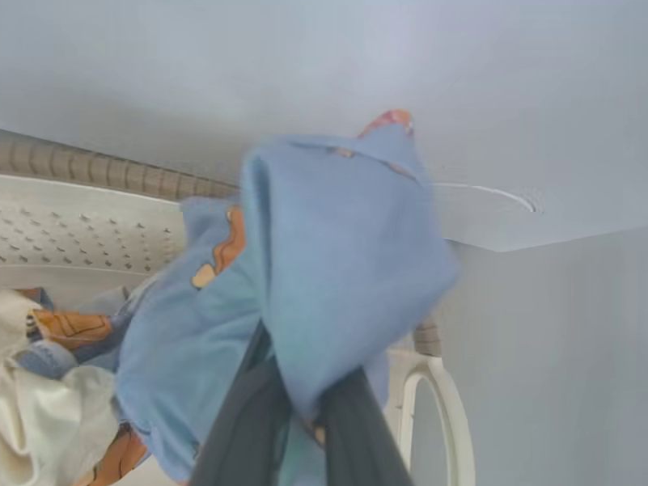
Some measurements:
What is the depth value of the point at 526,12?
~9.7cm

distance camera the point at 129,35
~11.4cm

What's the depth to the point at 150,19?
~10.8cm

Tell me the distance from the viewpoint to the point at 248,108.
~15.5cm

For this image, determine the depth of the point at 211,128.
~17.5cm

